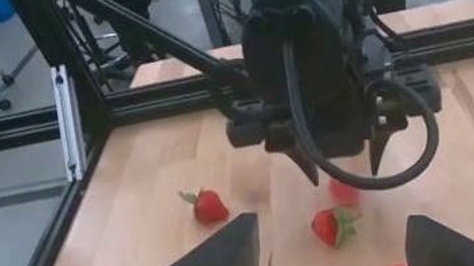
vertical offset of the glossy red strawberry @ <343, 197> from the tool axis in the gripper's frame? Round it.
down by 0.12 meters
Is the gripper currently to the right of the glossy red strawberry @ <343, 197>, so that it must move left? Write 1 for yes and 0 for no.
0
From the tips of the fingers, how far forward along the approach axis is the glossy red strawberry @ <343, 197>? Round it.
about 0.30 meters
